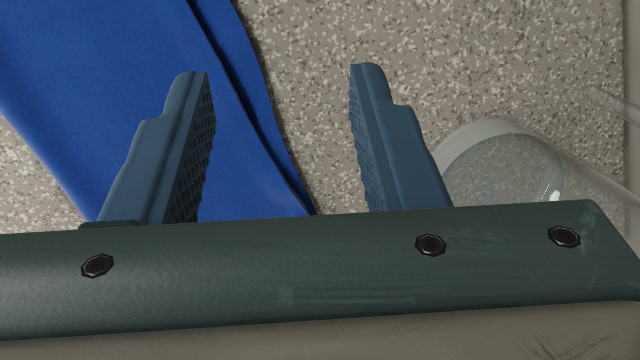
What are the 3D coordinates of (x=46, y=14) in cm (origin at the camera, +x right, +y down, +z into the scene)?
(-16.7, -10.1, 29.1)

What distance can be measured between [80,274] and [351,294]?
4.0 cm

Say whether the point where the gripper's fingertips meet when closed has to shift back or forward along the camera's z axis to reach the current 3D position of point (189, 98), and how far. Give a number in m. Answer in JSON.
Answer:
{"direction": "back", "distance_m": 0.022}

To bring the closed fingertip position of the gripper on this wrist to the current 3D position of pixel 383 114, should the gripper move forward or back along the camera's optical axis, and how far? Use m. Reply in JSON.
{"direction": "back", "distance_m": 0.034}

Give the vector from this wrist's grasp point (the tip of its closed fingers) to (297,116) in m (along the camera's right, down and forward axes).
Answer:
(-0.003, -0.018, 0.190)

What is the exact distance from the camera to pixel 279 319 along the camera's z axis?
65 millimetres

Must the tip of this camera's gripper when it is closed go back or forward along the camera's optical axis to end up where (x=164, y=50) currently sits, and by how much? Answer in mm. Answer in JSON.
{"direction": "forward", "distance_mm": 148}

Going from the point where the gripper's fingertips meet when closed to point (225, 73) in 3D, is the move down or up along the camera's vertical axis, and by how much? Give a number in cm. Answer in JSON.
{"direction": "up", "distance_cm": 4.2}

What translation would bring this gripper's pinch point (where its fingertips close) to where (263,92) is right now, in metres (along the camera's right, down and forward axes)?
(-0.026, -0.032, 0.173)

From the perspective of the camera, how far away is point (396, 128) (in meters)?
0.12

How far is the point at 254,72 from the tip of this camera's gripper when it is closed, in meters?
0.17

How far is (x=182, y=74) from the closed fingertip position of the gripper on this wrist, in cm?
3.2

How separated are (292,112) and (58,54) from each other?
15.6 centimetres

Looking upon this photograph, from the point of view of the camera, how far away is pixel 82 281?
69 millimetres

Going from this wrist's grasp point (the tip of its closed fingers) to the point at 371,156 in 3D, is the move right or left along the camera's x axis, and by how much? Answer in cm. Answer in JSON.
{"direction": "right", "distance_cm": 2.6}

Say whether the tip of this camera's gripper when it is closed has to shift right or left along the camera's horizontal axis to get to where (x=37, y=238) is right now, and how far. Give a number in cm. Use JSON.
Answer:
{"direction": "left", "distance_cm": 3.2}

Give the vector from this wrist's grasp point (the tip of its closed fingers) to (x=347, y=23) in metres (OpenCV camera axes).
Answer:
(0.032, -0.077, 0.161)

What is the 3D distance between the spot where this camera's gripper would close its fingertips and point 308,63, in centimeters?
17.9

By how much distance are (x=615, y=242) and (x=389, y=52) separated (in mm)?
280

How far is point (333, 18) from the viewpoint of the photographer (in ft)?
1.05
